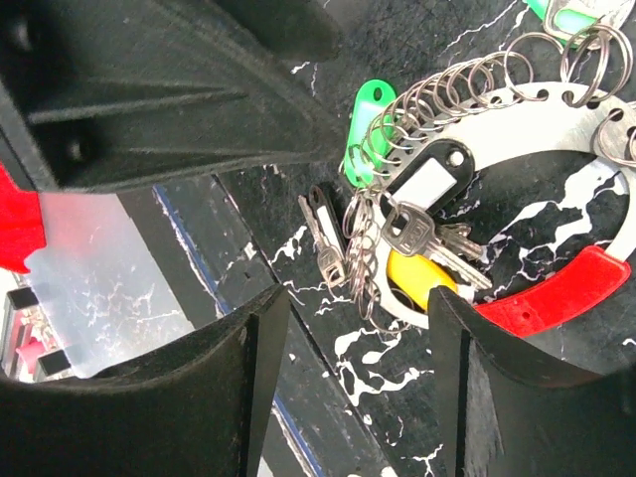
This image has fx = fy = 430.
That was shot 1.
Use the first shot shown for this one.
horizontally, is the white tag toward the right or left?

Right.

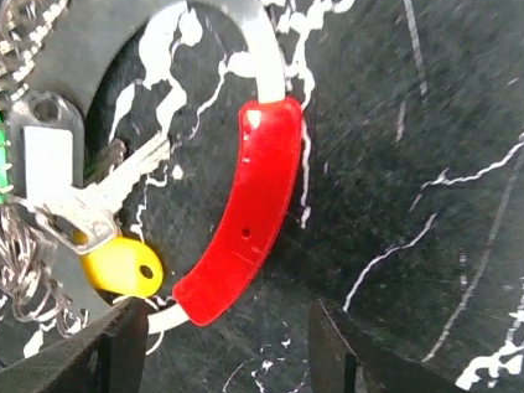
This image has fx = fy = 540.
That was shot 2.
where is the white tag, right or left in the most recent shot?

Left.

